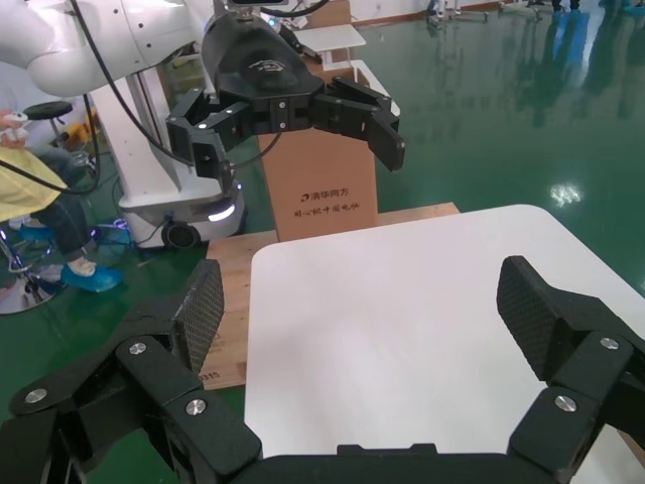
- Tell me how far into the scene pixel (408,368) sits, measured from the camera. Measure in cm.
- 58.3 centimetres
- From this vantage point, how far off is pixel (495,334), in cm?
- 62.7 centimetres
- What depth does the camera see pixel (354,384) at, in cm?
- 56.5 centimetres
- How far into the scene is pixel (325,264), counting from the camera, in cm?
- 78.5 centimetres
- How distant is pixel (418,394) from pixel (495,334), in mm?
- 163 millimetres
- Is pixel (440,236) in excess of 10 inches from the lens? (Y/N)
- Y
